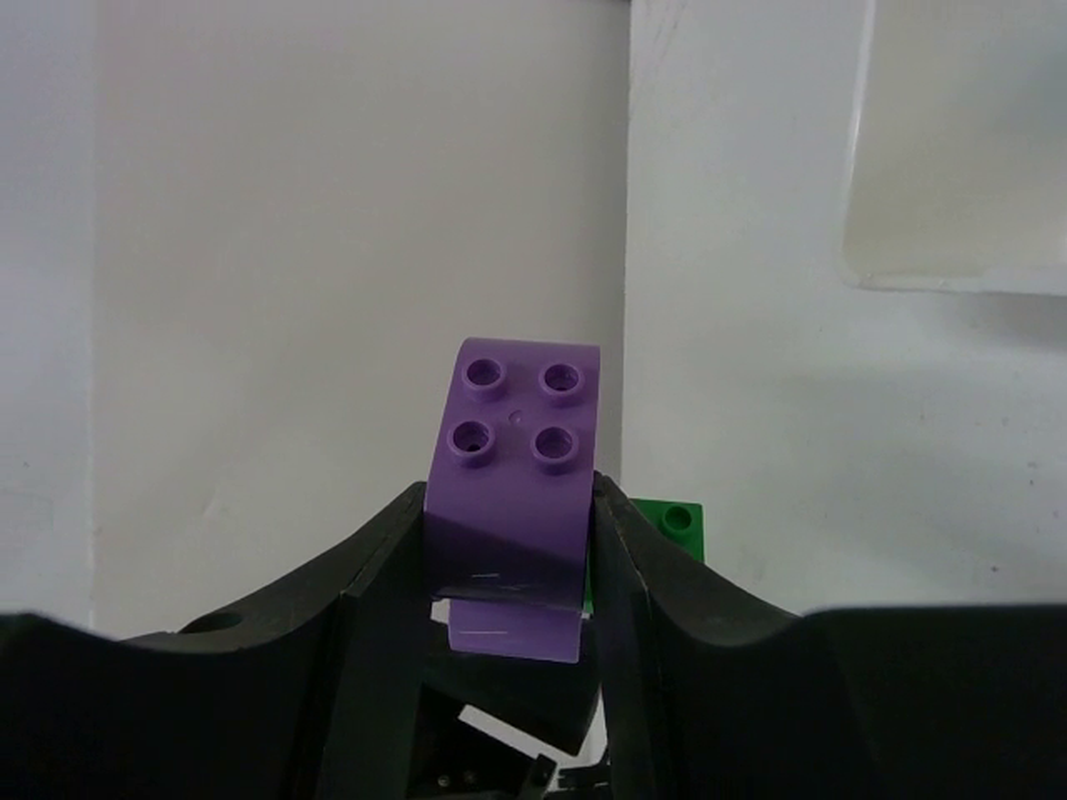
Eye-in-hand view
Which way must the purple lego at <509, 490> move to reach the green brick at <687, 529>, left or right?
right
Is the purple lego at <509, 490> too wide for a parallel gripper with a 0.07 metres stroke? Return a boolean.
false
